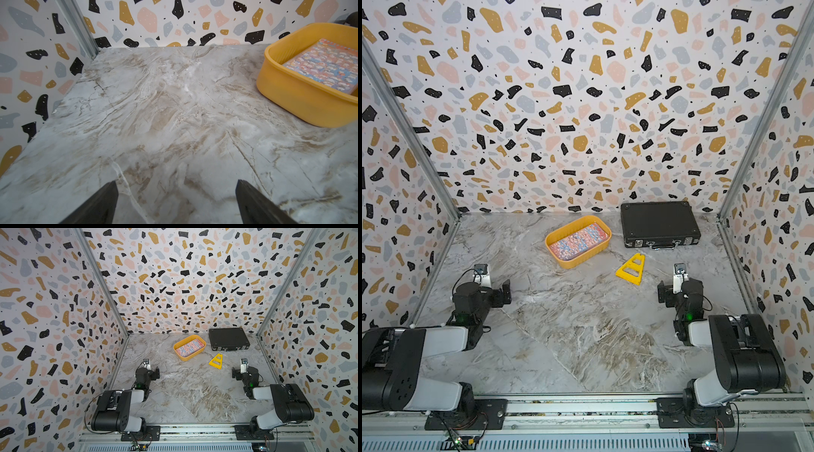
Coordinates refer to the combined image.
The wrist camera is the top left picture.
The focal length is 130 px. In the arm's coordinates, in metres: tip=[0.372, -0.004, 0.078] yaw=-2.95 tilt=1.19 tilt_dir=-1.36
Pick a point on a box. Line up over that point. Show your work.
Box: pixel (294, 100)
Spot straight below the gripper: (179, 203)
Gap right in the picture ≈ 0.178 m
Gap up in the picture ≈ 0.119 m
Picture right, in the arm's axes = (cos(yaw), sin(yaw)) = (cos(-2.95), sin(-2.95)) = (-0.982, -0.190)
Picture up, in the arm's axes = (-sin(yaw), cos(yaw)) = (0.190, -0.982)
Move = gap right × picture right + gap up × picture up = 0.178 × (-0.982, -0.190) + 0.119 × (0.190, -0.982) = (-0.152, -0.151) m
Target = tip + move = (0.372, -0.004) + (-0.152, -0.151) = (0.220, -0.155) m
Length of the move = √((-0.152)² + (-0.151)²) = 0.214 m
Lined up to begin with (within 0.02 m)? 0.214 ≥ 0.02, so no
